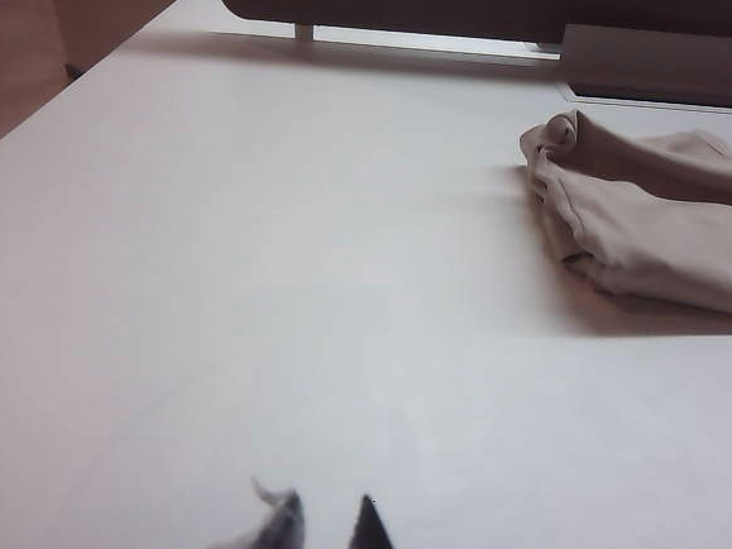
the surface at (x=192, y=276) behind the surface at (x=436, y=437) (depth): 0.083 meters
